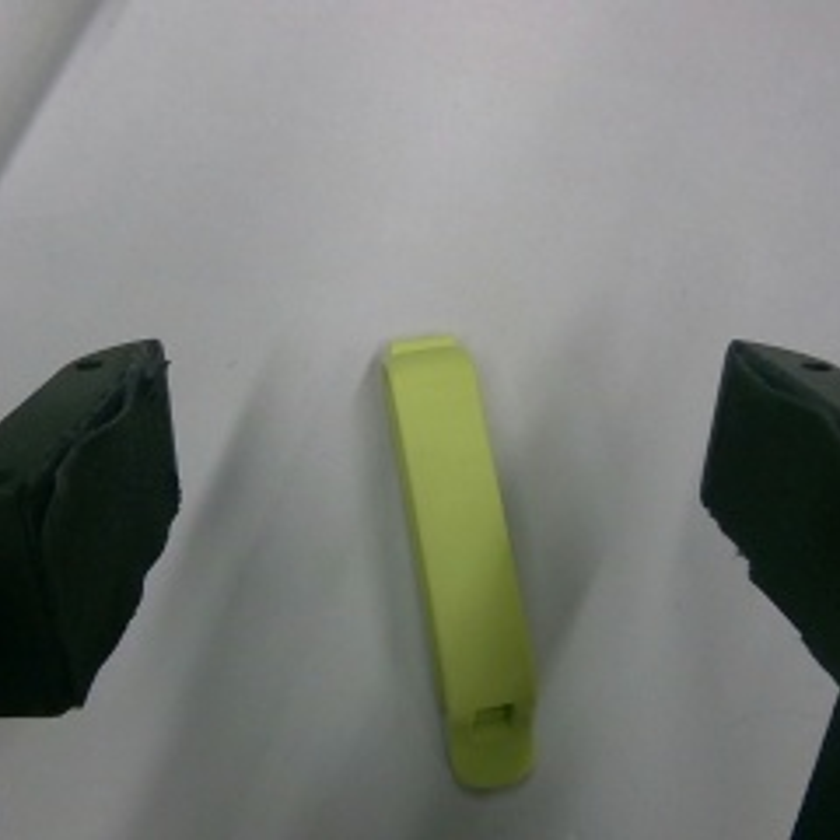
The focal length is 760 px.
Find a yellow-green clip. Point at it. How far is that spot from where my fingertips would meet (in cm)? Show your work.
Where the fingertips would meet: at (425, 387), depth ~ 10.8 cm
Yellow-green clip: at (456, 561), depth ~ 10.8 cm
Forward = object depth - fingertip depth = 10.8 - 10.8 = 0.0 cm
Right of the fingertips ~ 0.4 cm
Down from the fingertips ~ 2.5 cm
Straight-line distance = sqrt(forward**2 + right**2 + down**2) = sqrt(0.0**2 + 0.4**2 + 2.5**2) = 2.5 cm
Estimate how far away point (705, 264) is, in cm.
13.2
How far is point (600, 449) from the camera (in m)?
0.124
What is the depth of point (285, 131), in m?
0.126
